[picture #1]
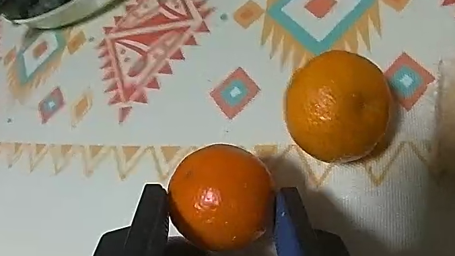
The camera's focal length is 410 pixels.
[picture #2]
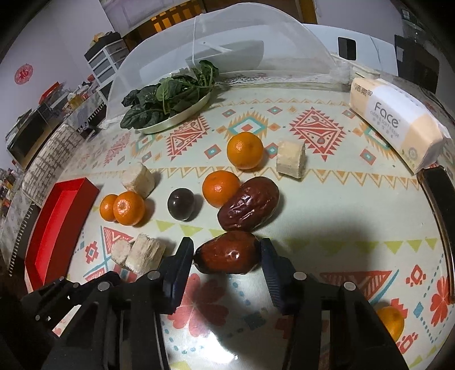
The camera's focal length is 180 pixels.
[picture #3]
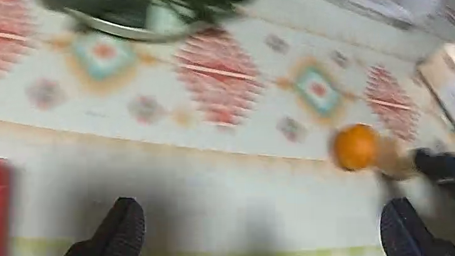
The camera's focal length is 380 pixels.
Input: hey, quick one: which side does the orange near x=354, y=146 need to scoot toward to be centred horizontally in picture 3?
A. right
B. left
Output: B. left
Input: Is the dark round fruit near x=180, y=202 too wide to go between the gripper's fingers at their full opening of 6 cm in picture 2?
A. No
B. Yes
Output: A. No
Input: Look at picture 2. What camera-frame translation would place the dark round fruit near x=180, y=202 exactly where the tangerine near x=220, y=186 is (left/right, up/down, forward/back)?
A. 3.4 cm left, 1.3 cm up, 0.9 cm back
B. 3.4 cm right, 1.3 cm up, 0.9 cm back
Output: B. 3.4 cm right, 1.3 cm up, 0.9 cm back
